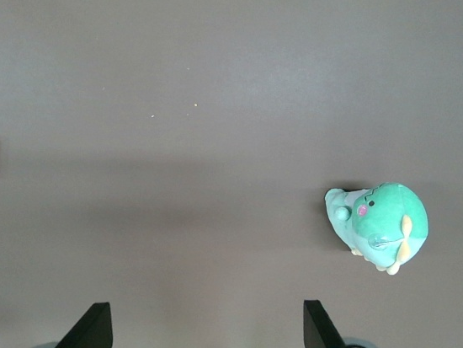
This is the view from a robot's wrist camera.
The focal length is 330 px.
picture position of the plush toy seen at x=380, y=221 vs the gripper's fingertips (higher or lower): higher
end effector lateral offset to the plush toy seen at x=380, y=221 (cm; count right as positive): 22.3
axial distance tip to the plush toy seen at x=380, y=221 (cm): 28.4
